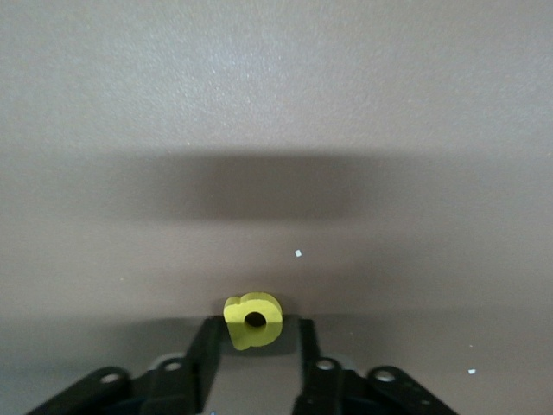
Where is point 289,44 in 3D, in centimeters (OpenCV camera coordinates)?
(0.4, -6.6, 13.3)

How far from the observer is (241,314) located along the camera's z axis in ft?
0.497

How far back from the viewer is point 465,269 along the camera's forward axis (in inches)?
6.32

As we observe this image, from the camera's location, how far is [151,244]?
0.148 m

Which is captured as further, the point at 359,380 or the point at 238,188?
the point at 238,188

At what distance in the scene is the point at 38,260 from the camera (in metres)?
0.146

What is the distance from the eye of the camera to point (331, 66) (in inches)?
5.34

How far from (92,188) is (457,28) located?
0.165 meters

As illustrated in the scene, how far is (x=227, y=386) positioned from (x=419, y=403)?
0.338ft

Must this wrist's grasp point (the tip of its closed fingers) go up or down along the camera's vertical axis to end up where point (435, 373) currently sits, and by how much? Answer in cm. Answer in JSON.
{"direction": "down", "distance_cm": 2.2}

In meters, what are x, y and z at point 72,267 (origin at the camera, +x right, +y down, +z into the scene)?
(-0.092, 0.025, 0.148)

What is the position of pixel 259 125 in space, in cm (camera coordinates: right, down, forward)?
(-0.8, -3.6, 13.9)

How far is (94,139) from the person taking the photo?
0.136 meters

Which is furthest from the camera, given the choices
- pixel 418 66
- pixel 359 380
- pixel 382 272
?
pixel 382 272

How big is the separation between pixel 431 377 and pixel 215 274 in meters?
0.125

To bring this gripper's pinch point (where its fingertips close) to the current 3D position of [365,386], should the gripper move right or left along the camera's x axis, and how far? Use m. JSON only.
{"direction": "right", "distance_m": 0.039}

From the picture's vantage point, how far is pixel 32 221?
0.467 feet

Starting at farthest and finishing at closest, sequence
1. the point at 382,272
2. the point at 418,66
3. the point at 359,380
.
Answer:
1. the point at 382,272
2. the point at 418,66
3. the point at 359,380

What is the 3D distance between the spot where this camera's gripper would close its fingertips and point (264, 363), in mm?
14

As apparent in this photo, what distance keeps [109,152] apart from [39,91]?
34 mm

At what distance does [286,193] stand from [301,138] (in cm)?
2.4

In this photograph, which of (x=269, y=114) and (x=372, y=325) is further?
(x=372, y=325)

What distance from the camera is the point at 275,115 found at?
139 millimetres

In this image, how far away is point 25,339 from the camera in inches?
6.08

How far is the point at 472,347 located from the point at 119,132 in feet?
0.647

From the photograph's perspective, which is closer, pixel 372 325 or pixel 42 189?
pixel 42 189

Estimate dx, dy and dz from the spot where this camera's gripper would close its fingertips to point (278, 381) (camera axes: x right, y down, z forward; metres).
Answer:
(0.010, 0.024, 0.004)
